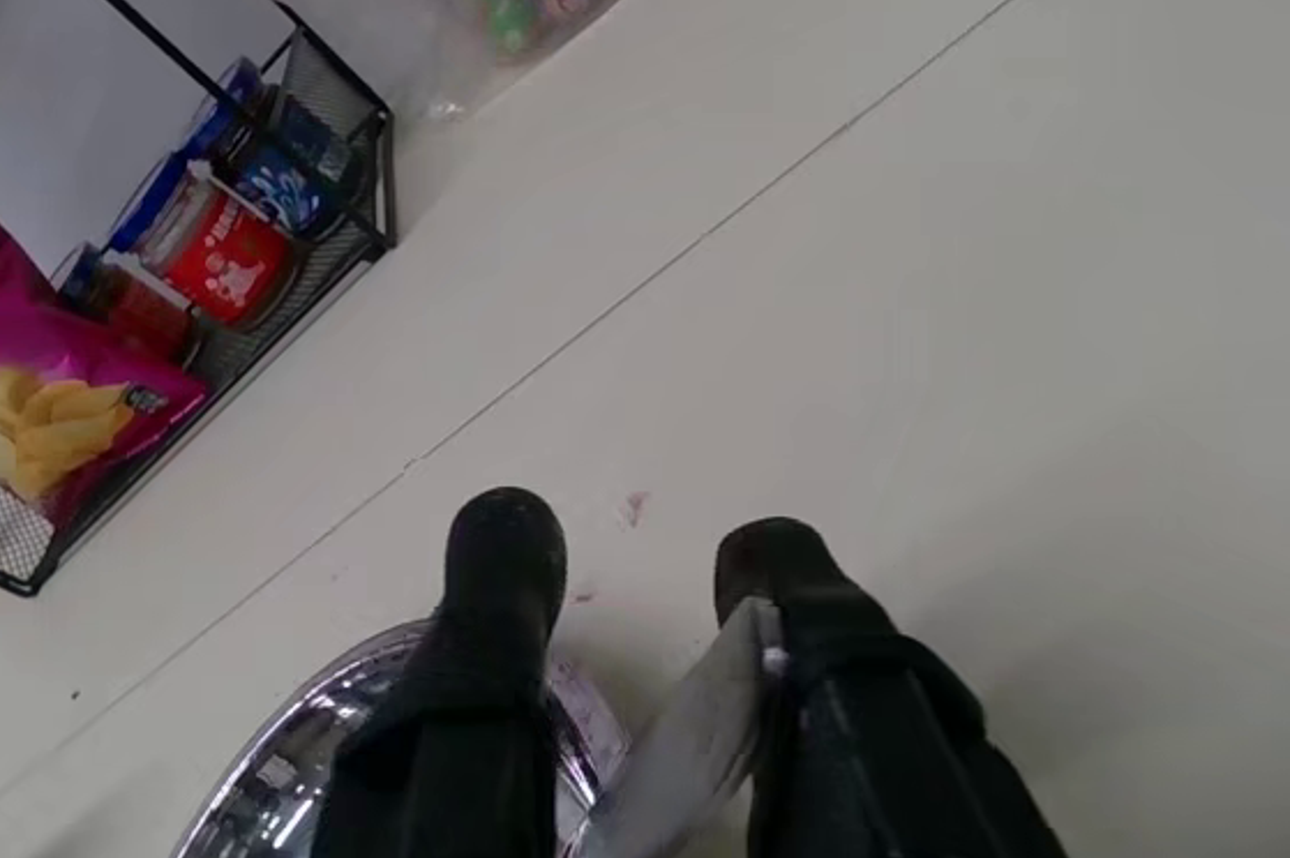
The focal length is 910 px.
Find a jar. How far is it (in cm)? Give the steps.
Location: (190, 231)
Endpoints: (175, 289), (241, 203)
Apparent size = sqrt((241 - 175)^2 + (289 - 203)^2) = 108 px
Actual size: about 5.5 cm
Distance from the camera = focal length * actual size / apparent size = 910 * 5.5 / 108 = 46.3 cm
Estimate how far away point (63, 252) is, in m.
0.614
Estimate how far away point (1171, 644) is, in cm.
11.4
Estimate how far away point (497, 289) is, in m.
0.311
